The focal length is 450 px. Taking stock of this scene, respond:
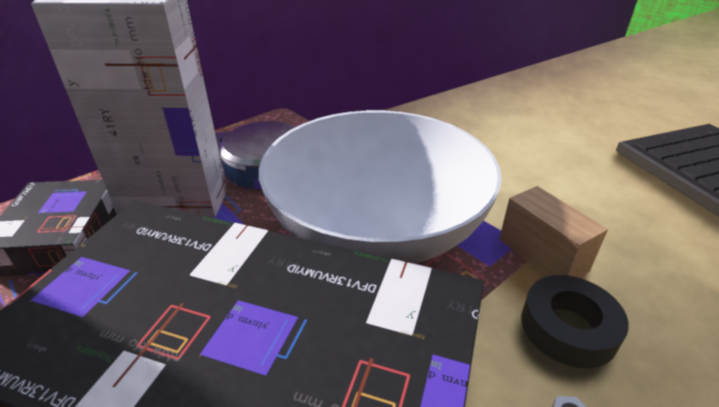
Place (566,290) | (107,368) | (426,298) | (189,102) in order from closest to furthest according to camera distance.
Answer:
(107,368), (426,298), (566,290), (189,102)

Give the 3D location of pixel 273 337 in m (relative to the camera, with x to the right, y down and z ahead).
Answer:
(-0.044, 0.069, 0.233)

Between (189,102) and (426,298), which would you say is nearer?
(426,298)

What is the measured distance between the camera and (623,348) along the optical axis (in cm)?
29.5

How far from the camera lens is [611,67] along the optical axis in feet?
2.295

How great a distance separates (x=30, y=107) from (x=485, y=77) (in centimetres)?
99.3

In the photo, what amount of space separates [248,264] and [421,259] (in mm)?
115

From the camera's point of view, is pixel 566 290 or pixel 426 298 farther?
pixel 566 290

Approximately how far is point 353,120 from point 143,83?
0.597 ft

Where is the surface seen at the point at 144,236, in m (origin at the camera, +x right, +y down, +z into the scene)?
(-0.140, 0.021, 0.296)

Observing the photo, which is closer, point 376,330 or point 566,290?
point 376,330

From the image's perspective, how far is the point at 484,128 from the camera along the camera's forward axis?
53.9 centimetres

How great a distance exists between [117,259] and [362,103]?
2.582 feet

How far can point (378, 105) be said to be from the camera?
1037 millimetres

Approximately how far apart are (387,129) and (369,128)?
0.018 meters

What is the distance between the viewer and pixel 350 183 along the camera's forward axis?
430 millimetres

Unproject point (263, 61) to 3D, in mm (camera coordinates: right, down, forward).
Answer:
(-175, -258, 825)

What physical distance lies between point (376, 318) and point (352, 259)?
4.7 centimetres

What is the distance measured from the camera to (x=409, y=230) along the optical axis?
0.383 meters

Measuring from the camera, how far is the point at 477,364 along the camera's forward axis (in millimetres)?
286

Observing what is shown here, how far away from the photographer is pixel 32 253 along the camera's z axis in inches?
13.12

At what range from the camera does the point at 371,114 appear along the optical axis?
43.0 centimetres

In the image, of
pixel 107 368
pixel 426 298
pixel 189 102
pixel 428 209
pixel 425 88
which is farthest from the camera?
pixel 425 88
